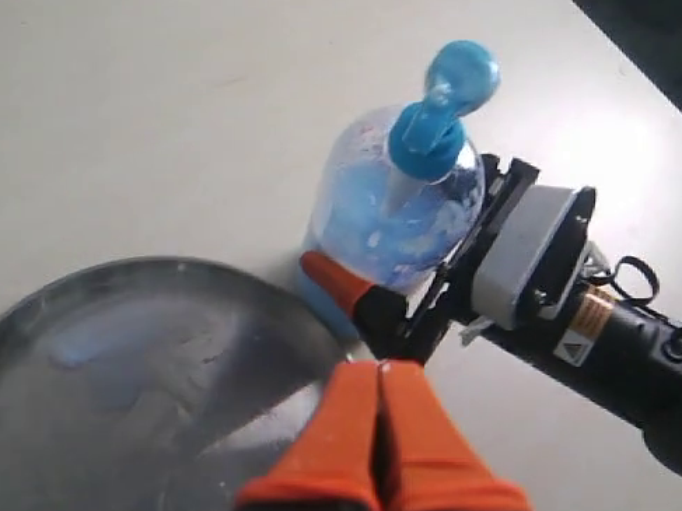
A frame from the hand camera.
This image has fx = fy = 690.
1. Is point (317,114) farther from the camera than point (521,280), or is it the other way around?
(A) point (317,114)
(B) point (521,280)
A
2. Is point (476,420) farther from the camera than point (518,266), or is it the other way around?
(A) point (476,420)
(B) point (518,266)
A
3. Is point (587,214) farther from the camera than point (228,283), or is it the other way around?
(A) point (587,214)
(B) point (228,283)
B
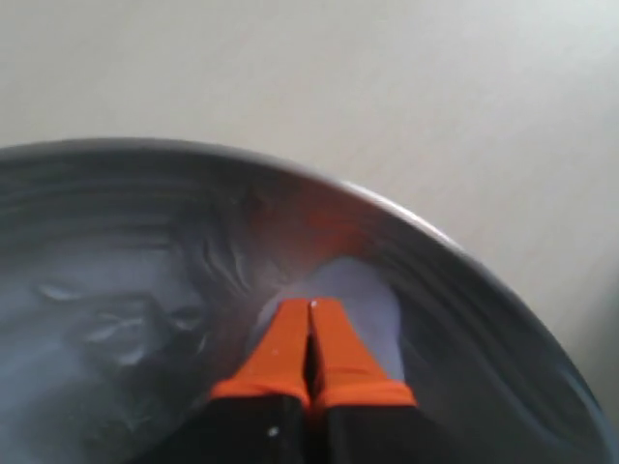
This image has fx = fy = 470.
4. Is point (405,115) farther from the camera than point (15,87), or is it the other way around?
(A) point (405,115)
(B) point (15,87)
A
